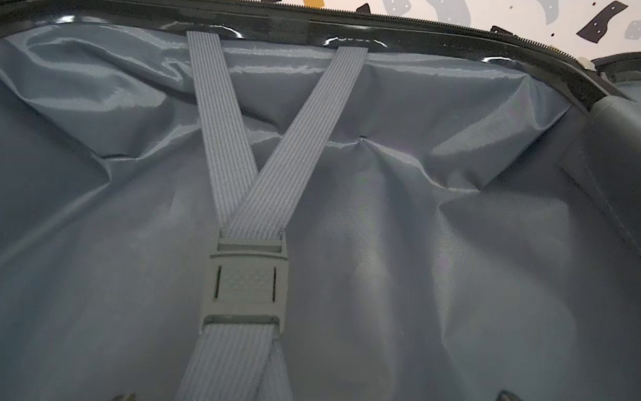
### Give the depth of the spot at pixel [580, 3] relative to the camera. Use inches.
I'd say 15.4 inches.

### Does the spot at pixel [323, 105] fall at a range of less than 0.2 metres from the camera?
yes

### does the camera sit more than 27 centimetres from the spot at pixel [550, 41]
yes

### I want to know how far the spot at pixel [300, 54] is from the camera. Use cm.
18.7 centimetres.

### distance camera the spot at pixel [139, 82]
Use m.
0.201 metres from the camera.

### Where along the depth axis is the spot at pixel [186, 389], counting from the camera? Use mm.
Looks like 86 millimetres.

